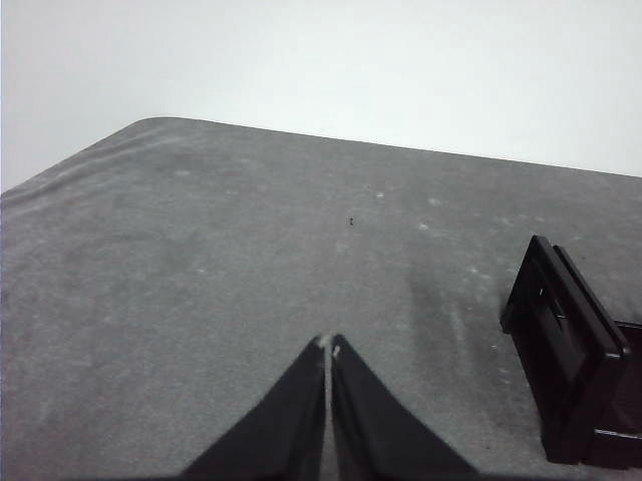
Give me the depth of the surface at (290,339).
31.4 cm.

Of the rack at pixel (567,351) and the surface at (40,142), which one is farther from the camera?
The surface at (40,142).

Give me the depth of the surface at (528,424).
27.1 cm.

